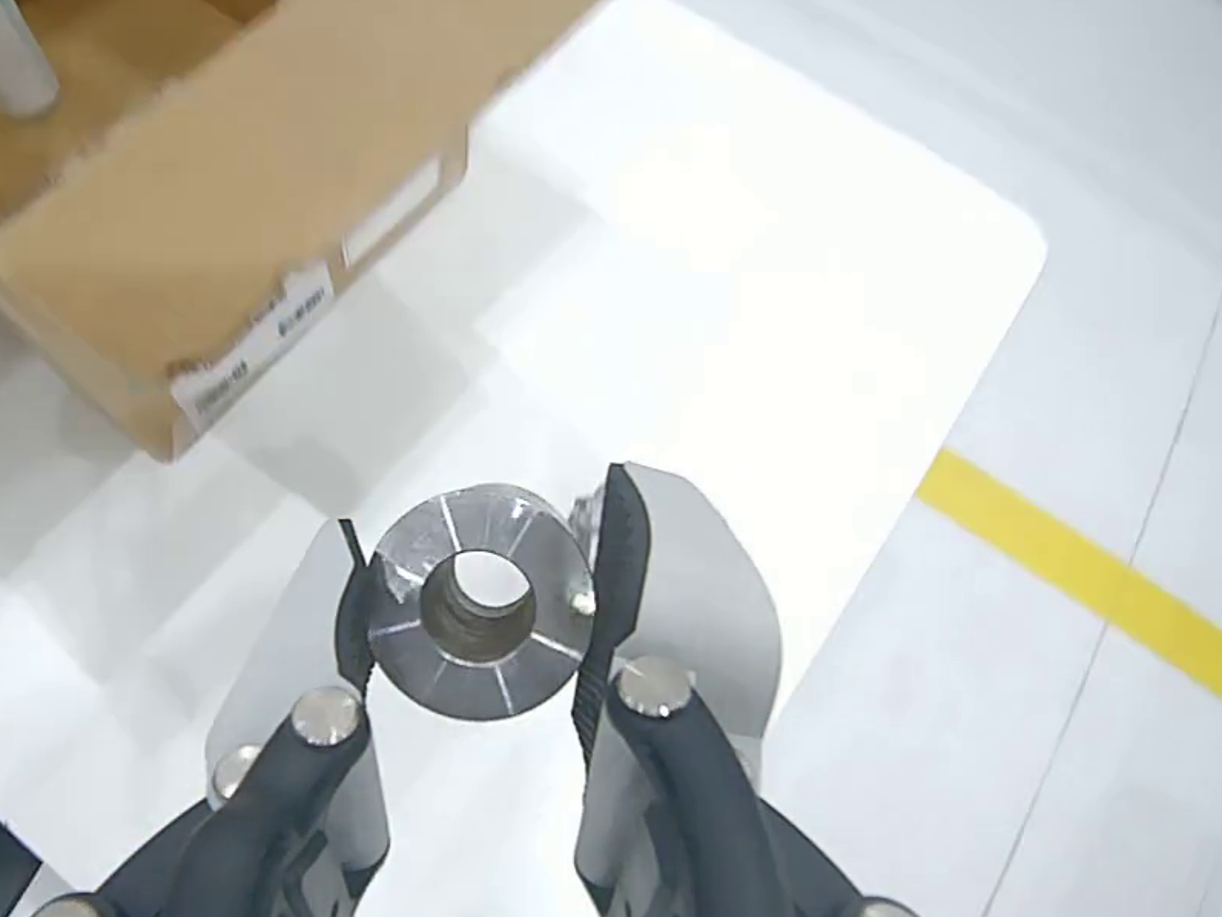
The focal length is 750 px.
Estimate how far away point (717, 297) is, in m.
0.405
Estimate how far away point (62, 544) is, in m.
0.357
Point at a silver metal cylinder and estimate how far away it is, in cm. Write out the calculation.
Pixel: (533, 642)
Edge pixels: (480, 484), (480, 721)
Size in the image = 721 - 484 = 237 px
True size: about 3.5 cm
Depth = focal length * true size / size in the image = 750 * 3.5 / 237 = 11.1 cm
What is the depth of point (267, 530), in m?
0.361
